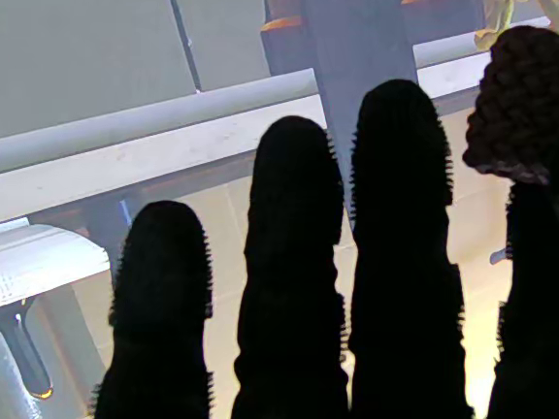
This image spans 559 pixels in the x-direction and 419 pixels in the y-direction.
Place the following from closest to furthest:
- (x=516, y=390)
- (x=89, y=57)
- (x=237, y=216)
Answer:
1. (x=516, y=390)
2. (x=89, y=57)
3. (x=237, y=216)

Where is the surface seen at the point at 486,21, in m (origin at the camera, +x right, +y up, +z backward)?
(0.177, 0.162, -0.427)

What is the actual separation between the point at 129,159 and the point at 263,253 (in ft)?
0.850

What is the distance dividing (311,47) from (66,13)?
5.93 inches

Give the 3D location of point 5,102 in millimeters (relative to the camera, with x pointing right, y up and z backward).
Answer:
(-147, 60, -323)

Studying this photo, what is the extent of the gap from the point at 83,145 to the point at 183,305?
0.827ft

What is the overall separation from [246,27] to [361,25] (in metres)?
0.087

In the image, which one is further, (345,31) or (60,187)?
(345,31)

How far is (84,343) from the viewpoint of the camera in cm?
36.3

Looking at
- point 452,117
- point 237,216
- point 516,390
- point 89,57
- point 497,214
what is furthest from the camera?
point 497,214

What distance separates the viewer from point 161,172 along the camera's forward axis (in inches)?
14.14

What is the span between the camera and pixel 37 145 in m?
0.333

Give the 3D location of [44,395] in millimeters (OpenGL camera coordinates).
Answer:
(-141, -115, -361)

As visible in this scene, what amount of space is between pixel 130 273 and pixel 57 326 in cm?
26.6

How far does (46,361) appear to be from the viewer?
14.09 inches

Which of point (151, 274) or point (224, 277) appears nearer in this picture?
point (151, 274)

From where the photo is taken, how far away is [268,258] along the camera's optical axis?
0.360 ft

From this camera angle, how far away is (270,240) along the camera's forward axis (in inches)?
4.29

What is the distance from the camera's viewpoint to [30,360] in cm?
35.5

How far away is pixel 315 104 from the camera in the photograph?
0.386m

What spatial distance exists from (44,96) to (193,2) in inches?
4.09

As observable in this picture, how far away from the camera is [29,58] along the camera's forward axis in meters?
0.323
